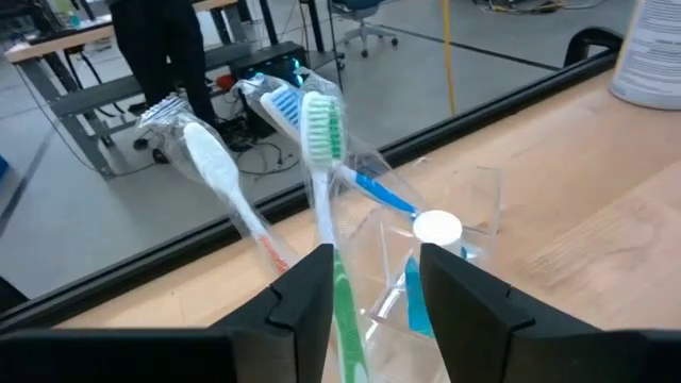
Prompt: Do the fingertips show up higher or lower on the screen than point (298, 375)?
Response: higher

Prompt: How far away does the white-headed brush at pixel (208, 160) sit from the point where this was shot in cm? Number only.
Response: 13.2

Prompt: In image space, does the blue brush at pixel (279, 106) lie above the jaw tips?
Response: yep

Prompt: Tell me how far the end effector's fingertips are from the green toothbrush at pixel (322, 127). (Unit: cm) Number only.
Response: 5.5

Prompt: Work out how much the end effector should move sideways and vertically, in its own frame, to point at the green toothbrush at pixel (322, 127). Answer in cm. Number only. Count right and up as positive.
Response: (-1.8, 3.4)

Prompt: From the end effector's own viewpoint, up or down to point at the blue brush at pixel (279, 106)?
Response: up

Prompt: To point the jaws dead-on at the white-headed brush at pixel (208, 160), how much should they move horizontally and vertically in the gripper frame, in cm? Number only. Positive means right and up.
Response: (-6.2, 2.3)

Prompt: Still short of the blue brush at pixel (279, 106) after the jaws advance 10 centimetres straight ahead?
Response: nope

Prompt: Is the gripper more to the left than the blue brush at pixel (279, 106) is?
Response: nope

